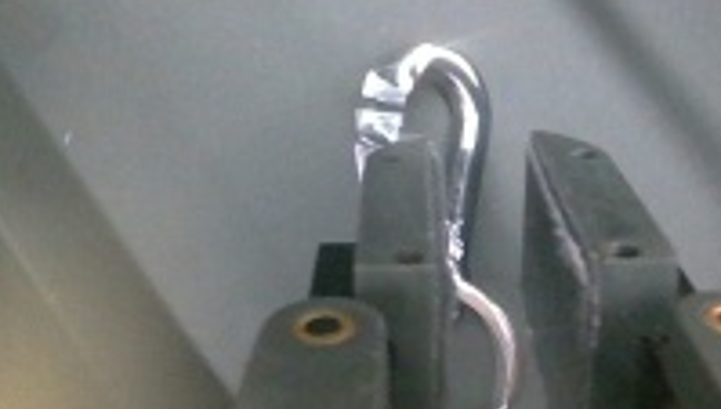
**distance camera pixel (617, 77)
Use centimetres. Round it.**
14 cm

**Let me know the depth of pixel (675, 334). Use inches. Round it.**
3 in

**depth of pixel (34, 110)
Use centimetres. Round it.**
14 cm

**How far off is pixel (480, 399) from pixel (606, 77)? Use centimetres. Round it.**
6 cm

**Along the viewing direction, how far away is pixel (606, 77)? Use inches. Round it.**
5 in

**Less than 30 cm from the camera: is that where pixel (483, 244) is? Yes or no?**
Yes

